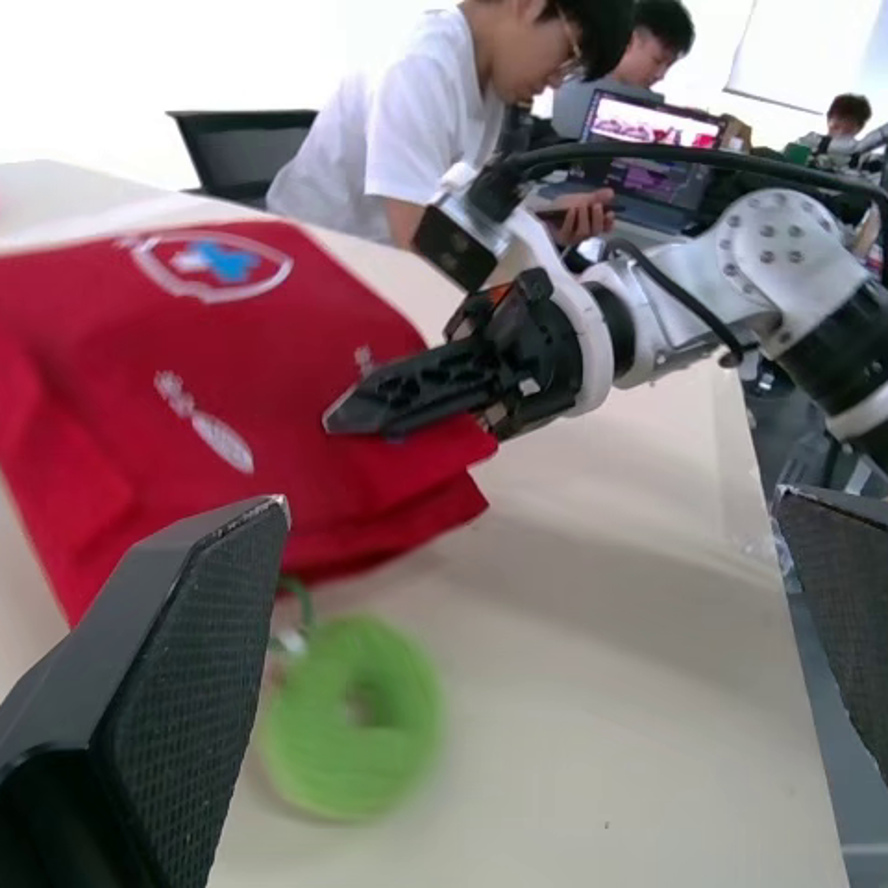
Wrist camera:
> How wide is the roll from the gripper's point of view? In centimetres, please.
5.5 cm
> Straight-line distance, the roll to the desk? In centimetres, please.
17.7 cm
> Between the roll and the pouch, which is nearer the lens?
The roll
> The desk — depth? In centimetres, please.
36.8 cm
